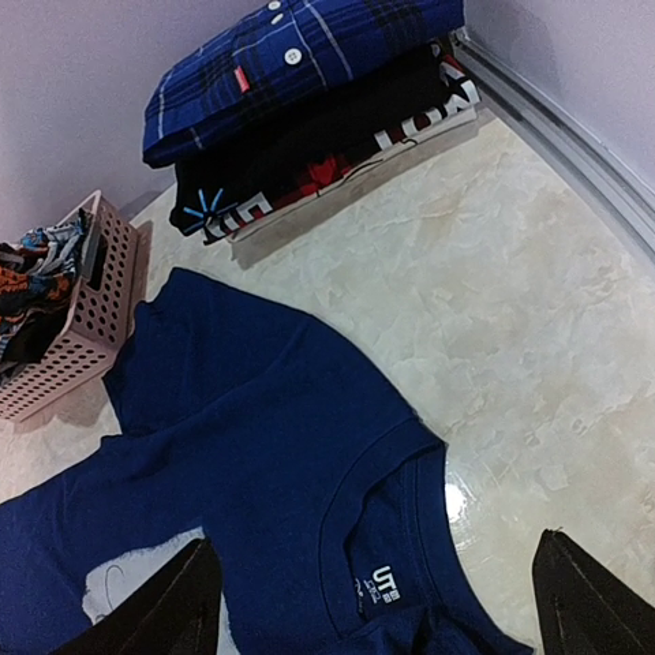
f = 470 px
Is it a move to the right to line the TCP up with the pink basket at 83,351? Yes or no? no
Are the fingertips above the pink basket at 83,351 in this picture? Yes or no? No.
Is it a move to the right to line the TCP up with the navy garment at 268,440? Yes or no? no
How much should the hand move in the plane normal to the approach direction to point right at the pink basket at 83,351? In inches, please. Shift 11.4 inches left and 4.2 inches down.
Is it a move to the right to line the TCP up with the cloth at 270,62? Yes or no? no
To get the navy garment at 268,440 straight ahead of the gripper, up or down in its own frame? The gripper should go down.
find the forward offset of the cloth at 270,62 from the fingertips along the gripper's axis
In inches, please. Looks like 11.7 inches.
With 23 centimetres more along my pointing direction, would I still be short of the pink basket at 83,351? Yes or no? yes
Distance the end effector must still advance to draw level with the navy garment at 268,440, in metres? The navy garment at 268,440 is 0.195 metres ahead.
